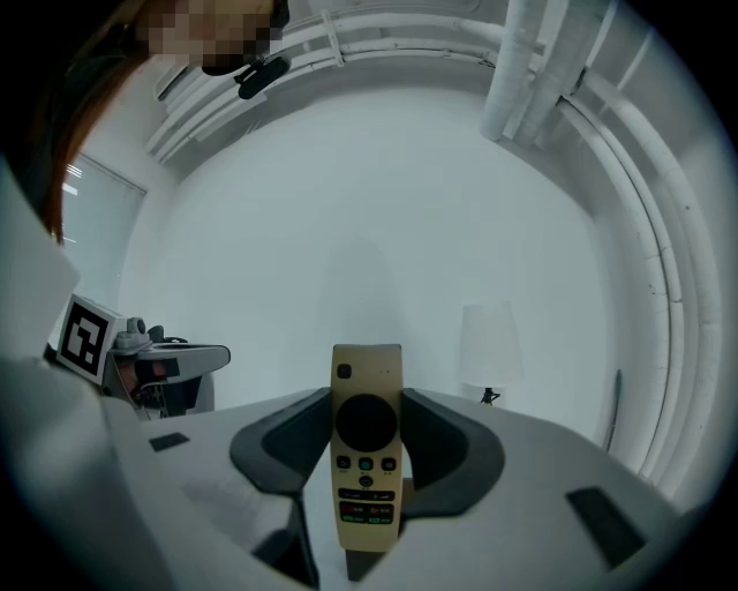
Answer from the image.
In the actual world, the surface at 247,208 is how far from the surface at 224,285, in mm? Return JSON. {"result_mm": 403}
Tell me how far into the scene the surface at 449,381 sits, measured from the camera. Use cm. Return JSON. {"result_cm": 46.5}
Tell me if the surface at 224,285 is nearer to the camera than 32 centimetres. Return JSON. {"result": false}
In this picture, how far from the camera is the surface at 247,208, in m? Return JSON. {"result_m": 0.716}
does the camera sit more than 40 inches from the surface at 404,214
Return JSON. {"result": false}
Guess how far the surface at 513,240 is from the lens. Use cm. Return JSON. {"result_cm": 48.9}
